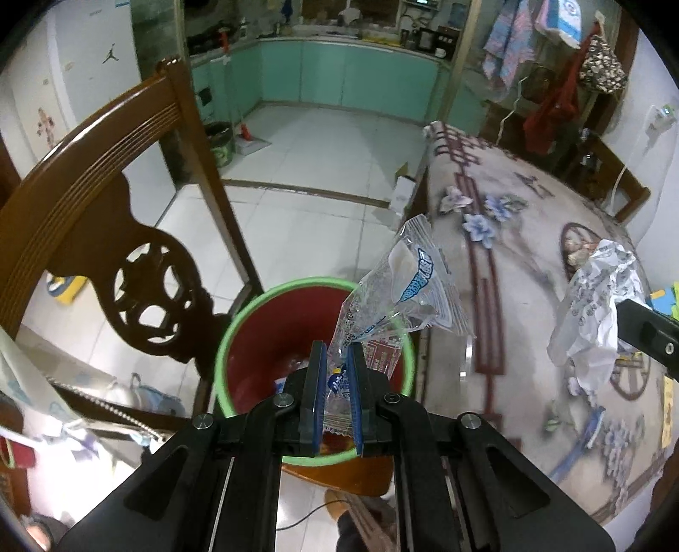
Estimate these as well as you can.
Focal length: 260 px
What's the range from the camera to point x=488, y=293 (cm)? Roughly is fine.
It's 28 cm away.
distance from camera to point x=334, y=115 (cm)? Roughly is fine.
Roughly 209 cm.
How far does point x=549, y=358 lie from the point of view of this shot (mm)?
It's 238 mm away.
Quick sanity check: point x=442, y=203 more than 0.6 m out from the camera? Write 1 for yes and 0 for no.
0
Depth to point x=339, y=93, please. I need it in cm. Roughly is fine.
Around 203 cm.
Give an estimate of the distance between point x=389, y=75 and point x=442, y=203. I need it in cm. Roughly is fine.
Somewhere around 223 cm.
